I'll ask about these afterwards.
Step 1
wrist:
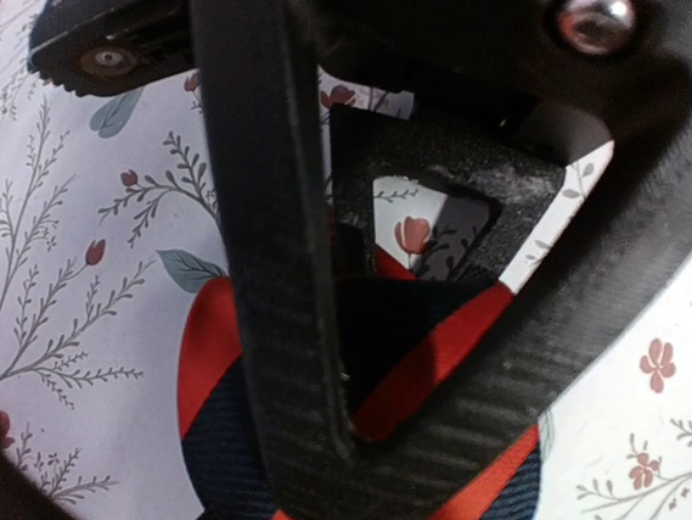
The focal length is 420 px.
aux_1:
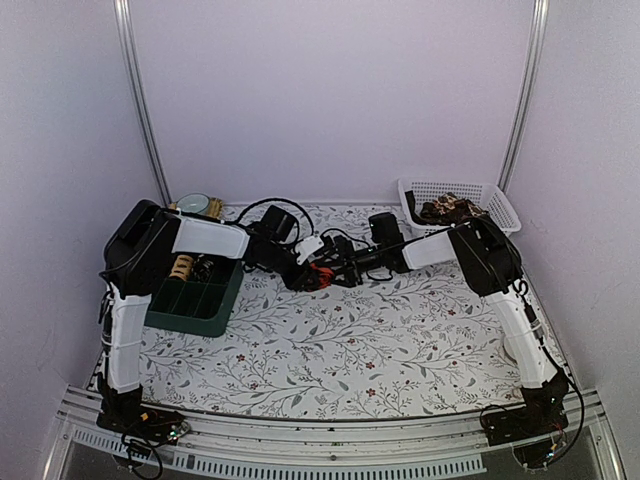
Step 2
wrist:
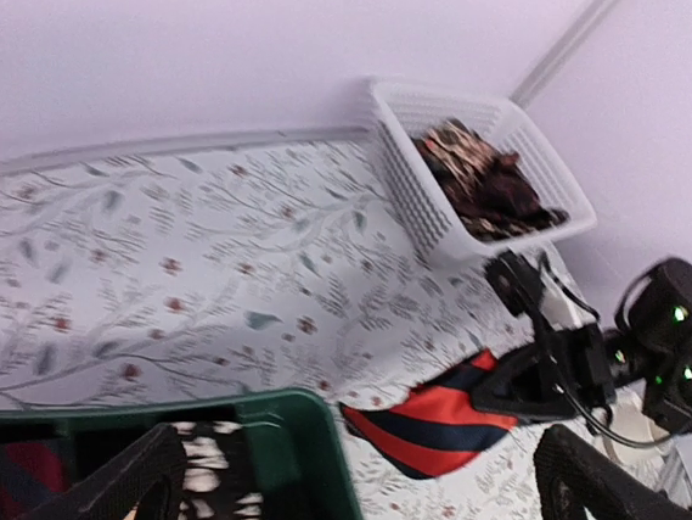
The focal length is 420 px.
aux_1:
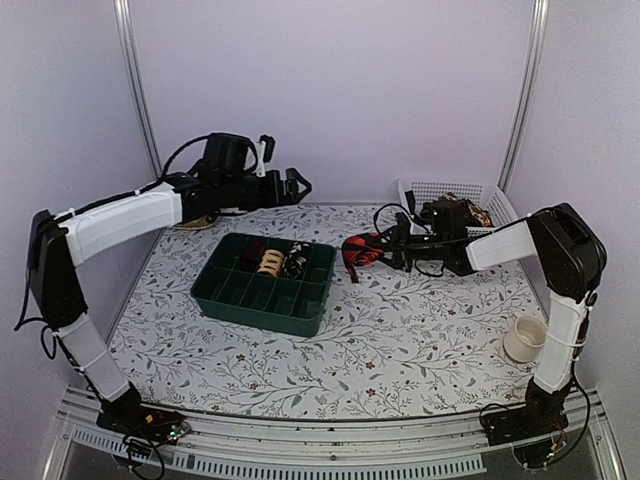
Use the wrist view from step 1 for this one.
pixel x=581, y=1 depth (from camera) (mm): 27
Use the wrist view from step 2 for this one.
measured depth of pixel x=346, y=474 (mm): 257
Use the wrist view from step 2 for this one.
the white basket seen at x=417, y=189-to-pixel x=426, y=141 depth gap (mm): 113
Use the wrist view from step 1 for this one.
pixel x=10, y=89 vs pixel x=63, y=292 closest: pixel x=63, y=292
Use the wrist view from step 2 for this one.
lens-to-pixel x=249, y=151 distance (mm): 477
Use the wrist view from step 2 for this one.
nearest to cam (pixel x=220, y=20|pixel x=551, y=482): pixel x=551, y=482
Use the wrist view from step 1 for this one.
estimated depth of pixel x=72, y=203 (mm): 127
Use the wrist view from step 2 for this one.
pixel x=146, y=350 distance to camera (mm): 319
